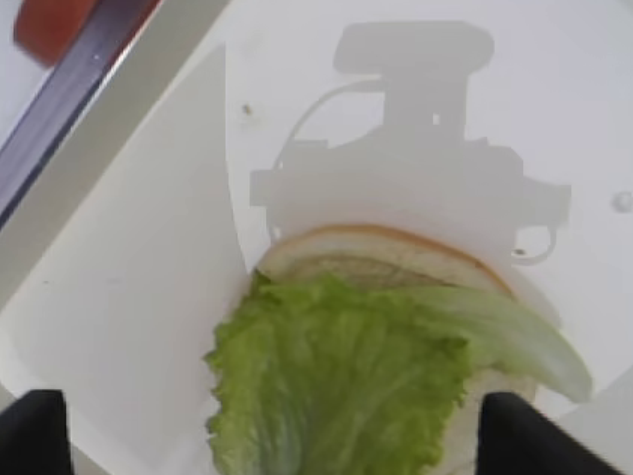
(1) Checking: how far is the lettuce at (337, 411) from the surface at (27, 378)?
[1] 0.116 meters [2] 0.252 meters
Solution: [1] 0.116 meters
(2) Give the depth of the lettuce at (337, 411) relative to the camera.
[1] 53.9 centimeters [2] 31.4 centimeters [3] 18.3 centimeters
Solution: [3] 18.3 centimeters
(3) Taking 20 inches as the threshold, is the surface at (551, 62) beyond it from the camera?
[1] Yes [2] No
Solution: [2] No
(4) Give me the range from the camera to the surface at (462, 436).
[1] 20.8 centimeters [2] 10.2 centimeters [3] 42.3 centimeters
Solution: [1] 20.8 centimeters
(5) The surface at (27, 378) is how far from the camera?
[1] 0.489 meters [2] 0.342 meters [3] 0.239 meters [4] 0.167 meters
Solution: [3] 0.239 meters
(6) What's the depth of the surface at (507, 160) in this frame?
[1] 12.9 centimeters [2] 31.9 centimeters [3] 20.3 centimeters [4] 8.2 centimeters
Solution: [3] 20.3 centimeters
